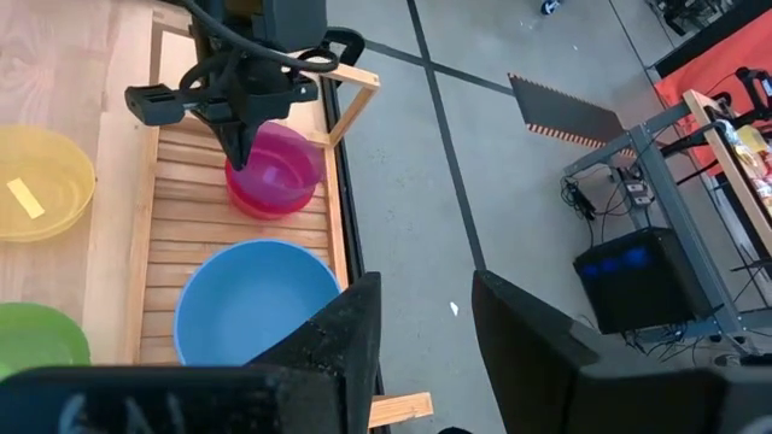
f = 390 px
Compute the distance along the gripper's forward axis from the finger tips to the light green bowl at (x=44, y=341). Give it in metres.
0.203 m.

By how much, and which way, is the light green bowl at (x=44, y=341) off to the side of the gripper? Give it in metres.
0.335 m to the left.

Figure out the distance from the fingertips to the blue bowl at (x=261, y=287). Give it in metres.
0.338 m.

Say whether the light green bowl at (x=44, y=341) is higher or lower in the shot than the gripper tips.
Lower.

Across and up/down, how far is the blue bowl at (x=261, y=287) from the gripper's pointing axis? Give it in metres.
0.145 m to the left, 0.155 m down.

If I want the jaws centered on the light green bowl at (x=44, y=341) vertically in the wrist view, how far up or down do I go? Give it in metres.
0.179 m down.

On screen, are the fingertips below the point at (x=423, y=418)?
No.

